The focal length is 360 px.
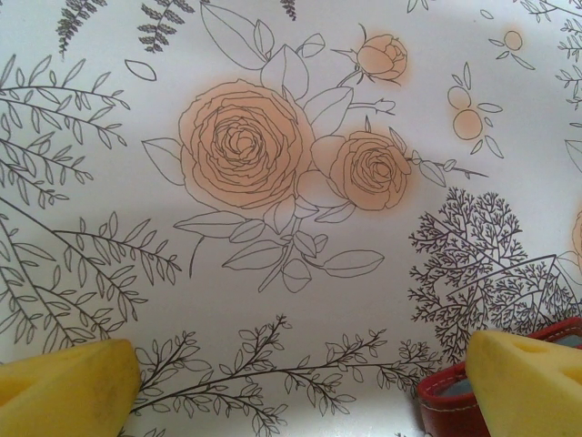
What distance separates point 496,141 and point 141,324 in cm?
13.3

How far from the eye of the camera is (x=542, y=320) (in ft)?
0.419

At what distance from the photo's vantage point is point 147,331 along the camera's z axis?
0.095 metres

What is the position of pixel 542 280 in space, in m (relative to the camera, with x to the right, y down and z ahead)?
(0.092, 0.023, 0.129)

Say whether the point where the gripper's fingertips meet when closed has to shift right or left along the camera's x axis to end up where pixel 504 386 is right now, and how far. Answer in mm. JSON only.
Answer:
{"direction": "right", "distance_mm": 45}

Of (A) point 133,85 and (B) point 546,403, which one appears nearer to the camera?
(B) point 546,403

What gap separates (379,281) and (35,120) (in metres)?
0.108

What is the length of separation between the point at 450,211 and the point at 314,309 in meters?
0.059

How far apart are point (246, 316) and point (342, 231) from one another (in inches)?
1.52

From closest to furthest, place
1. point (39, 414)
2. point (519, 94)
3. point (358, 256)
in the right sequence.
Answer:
point (39, 414) < point (358, 256) < point (519, 94)

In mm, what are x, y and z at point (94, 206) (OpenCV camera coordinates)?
(-53, -3, 94)

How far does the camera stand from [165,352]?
95 millimetres

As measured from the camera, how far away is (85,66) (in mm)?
96

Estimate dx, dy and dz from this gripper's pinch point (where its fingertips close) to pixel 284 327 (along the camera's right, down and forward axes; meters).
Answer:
(-0.005, -0.003, 0.010)

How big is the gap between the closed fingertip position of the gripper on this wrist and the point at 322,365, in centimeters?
1.7

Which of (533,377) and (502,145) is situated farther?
(502,145)

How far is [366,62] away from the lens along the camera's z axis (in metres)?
0.119

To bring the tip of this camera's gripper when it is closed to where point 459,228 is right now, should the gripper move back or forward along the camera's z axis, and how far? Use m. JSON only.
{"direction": "forward", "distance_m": 0.029}

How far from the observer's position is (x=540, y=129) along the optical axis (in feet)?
0.444

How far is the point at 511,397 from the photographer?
76mm

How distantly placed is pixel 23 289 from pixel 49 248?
0.012 metres

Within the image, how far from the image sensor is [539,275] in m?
0.129

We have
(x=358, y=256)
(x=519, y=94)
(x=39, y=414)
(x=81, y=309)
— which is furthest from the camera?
(x=519, y=94)

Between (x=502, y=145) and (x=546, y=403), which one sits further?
(x=502, y=145)

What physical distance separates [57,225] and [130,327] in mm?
33

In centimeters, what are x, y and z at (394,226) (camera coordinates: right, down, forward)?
(3.3, 0.2, 11.6)

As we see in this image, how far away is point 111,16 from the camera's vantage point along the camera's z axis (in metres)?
0.099
